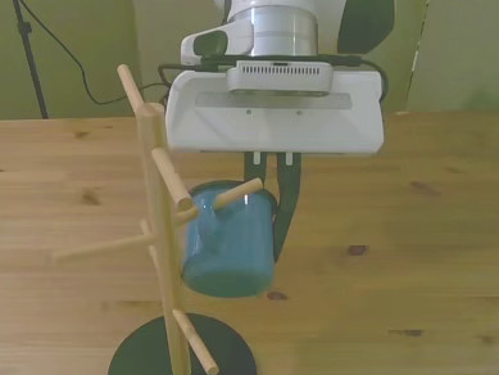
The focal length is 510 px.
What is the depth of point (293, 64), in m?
0.460
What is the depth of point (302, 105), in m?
0.461
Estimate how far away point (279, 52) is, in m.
0.443
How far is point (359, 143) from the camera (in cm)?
45.5
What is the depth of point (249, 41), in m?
0.449
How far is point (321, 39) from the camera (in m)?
0.548
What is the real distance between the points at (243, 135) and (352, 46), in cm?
18.6
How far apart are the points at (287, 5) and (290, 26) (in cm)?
1.9
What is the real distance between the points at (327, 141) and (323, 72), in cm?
6.5
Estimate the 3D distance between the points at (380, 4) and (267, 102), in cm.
17.3
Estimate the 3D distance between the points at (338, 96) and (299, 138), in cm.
5.3
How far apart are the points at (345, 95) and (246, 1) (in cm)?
12.4
